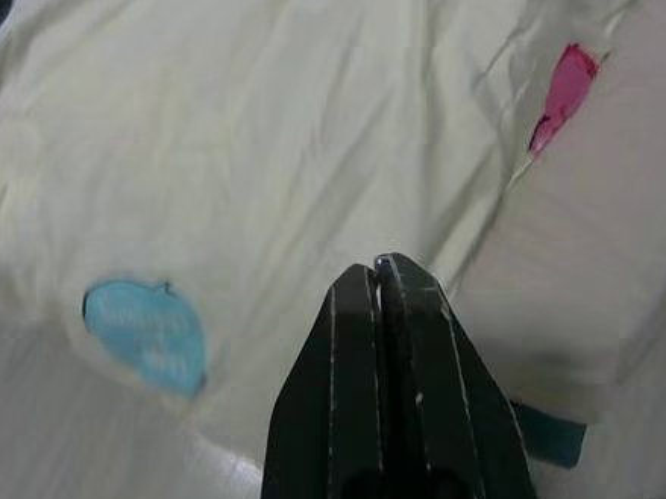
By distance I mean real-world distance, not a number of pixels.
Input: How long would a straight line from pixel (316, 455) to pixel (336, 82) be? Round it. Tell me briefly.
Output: As the crow flies, pixel (316, 455) to pixel (336, 82) is 0.28 m.
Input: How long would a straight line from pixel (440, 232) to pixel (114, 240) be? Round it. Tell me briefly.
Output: As the crow flies, pixel (440, 232) to pixel (114, 240) is 0.18 m.
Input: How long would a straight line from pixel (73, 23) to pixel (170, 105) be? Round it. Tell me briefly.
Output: As the crow flies, pixel (73, 23) to pixel (170, 105) is 0.08 m.
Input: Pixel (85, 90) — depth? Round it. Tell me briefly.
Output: The depth of pixel (85, 90) is 0.34 m.
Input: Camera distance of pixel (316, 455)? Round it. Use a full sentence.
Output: From the viewpoint of this photo, pixel (316, 455) is 0.07 m away.
